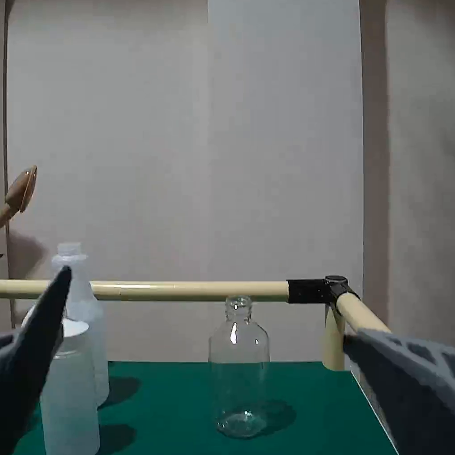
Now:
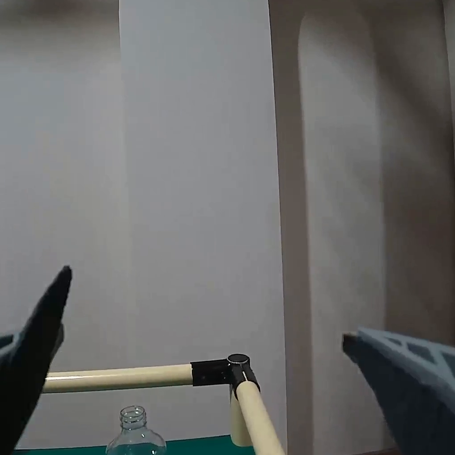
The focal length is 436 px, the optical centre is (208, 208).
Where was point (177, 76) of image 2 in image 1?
[263, 39]
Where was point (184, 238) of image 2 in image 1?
[264, 200]
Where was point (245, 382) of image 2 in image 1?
[347, 294]
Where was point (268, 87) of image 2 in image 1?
[355, 50]
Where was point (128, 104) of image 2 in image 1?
[214, 66]
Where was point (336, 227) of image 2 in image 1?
[419, 201]
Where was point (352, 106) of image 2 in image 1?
[440, 76]
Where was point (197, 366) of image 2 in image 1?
[293, 283]
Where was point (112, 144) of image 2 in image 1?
[195, 108]
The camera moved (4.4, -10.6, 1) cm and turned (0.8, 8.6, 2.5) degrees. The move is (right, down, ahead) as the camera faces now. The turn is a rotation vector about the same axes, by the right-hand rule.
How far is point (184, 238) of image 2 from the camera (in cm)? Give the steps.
Match in image 1: (264, 200)
Lens distortion: small
Corrected for the turn = (264, 200) rotated by (-0.8, -8.6, -2.5) degrees = (198, 205)
Parallax in y = 205 − 238 = -33 px
Pixels from centre = 205 − 208 = -3 px
Depth = (focal length × move down − pixels from centre × move ahead) ÷ parallax = (436 × (-10.6) − (-3) × 1) ÷ (-33) = (-4621.6 − (-3)) ÷ (-33) = -4618.6 ÷ (-33) = 140.0 cm
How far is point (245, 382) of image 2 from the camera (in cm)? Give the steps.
Match in image 1: (347, 294)
Lens distortion: small
Corrected for the turn = (347, 294) rotated by (-0.8, -8.6, -2.5) degrees = (282, 293)
Parallax in y = 293 − 382 = -89 px
Pixels from centre = 293 − 208 = 85 px
Depth = (focal length × move down − pixels from centre × move ahead) ÷ parallax = (436 × (-10.6) − 85 × 1) ÷ (-89) = (-4621.6 − 85) ÷ (-89) = -4706.6 ÷ (-89) = 52.9 cm
